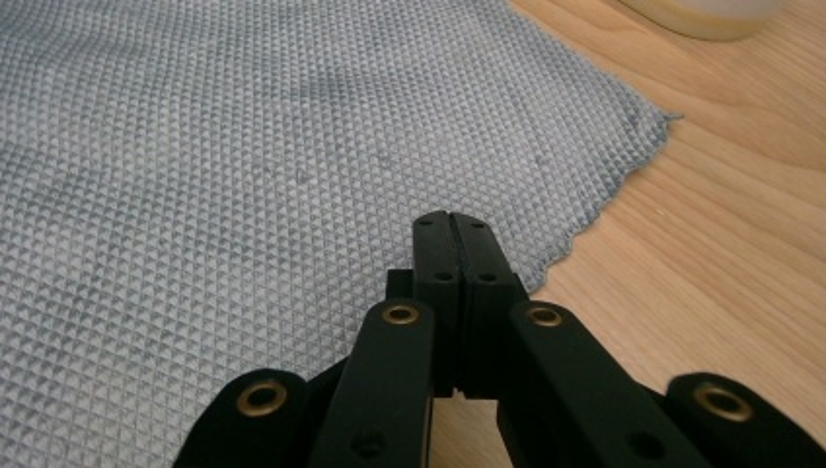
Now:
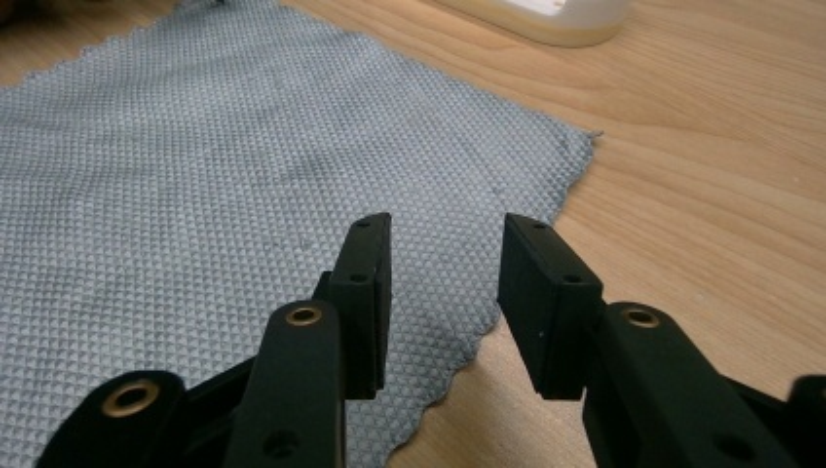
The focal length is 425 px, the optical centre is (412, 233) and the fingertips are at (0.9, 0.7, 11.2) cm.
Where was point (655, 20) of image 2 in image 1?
[814, 15]
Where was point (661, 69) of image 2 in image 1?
[819, 87]
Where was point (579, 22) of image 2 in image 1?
[717, 7]
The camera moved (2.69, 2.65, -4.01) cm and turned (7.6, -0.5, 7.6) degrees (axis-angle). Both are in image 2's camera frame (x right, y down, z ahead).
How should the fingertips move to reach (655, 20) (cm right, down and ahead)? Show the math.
Match in image 1: (814, 15)
Lens distortion: small
Without the rotation = (814, 15) rotated by (-7.6, 0.5, -7.6) degrees = (768, 33)
Shift in x = 768 − 655 = 113 px
Pixels from centre = 768 − 412 = 356 px
Depth = (focal length × move right − pixels from centre × move ahead) / shift = (425 × 2.69 − 356 × (-4.01)) / 113 = (1143.25 − (-1427.56)) / 113 = 2570.81 / 113 = 22.8 cm
Right of the camera ≈ 13.2 cm
Down from the camera ≈ -11.6 cm
Offset = (right, down, depth) − fingertips = (13.2, -11.6, 22.8) − (0.9, 0.7, 11.2) = (12.3, -12.3, 11.6) cm
Between the fingers? no
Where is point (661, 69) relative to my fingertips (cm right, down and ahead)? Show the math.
Match in image 1: (819, 87)
Lens distortion: small
Without the rotation = (819, 87) rotated by (-7.6, 0.5, -7.6) degrees = (790, 96)
Shift in x = 790 − 661 = 129 px
Pixels from centre = 790 − 412 = 378 px
Depth = (focal length × move right − pixels from centre × move ahead) / shift = (425 × 2.69 − 378 × (-4.01)) / 129 = (1143.25 − (-1515.78)) / 129 = 2659.03 / 129 = 20.6 cm
Right of the camera ≈ 12.2 cm
Down from the camera ≈ -8.1 cm
Offset = (right, down, depth) − fingertips = (12.2, -8.1, 20.6) − (0.9, 0.7, 11.2) = (11.3, -8.8, 9.4) cm
Between the fingers? no
